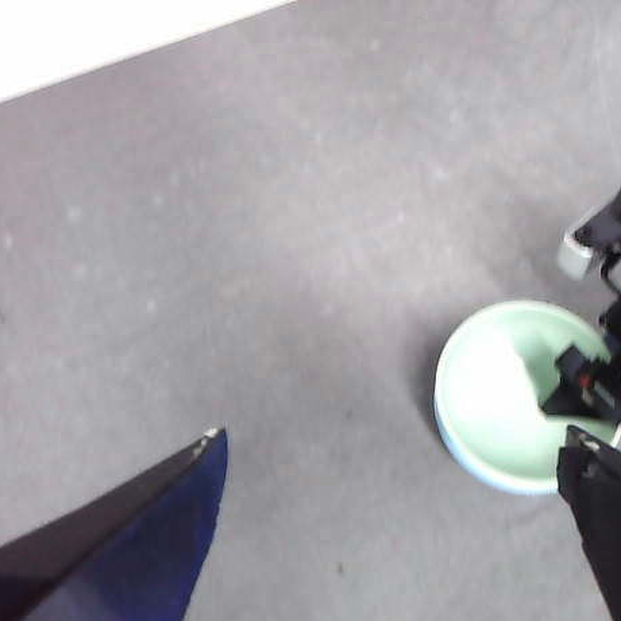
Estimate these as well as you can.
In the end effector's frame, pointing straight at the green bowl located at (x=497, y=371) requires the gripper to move down.
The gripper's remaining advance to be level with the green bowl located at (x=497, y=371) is 36.7 centimetres.
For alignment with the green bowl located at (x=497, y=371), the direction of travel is right.
